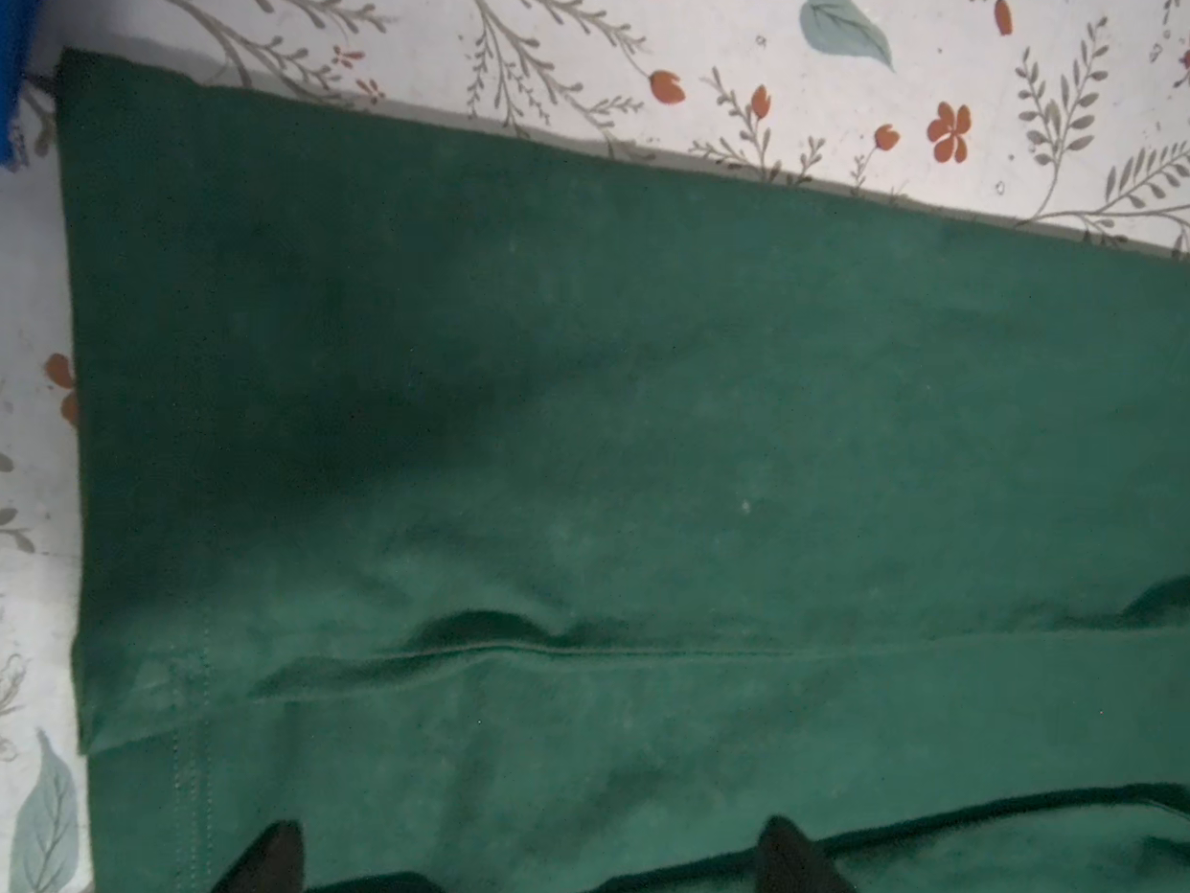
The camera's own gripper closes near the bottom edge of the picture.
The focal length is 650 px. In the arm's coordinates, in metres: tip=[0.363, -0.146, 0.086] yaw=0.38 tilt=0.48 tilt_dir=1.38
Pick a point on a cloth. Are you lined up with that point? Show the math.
Cloth: pixel (630, 507)
Spot straight below the gripper: (445, 695)
Gap right in the image ≈ 0.047 m
Gap up in the image ≈ 0.043 m
Image right, in the arm's axes = (cos(yaw), sin(yaw)) = (cos(0.38), sin(0.38)) = (0.929, 0.371)
Image up, in the arm's axes = (-sin(yaw), cos(yaw)) = (-0.371, 0.929)
Move = gap right × image right + gap up × image up = 0.047 × (0.929, 0.371) + 0.043 × (-0.371, 0.929) = (0.028, 0.057) m
New position = tip + move = (0.363, -0.146) + (0.028, 0.057) = (0.391, -0.089) m
Length of the move = √(0.028² + 0.057²) = 0.064 m
Lined up (within 0.02 m)? 0.064 ≥ 0.02, so no
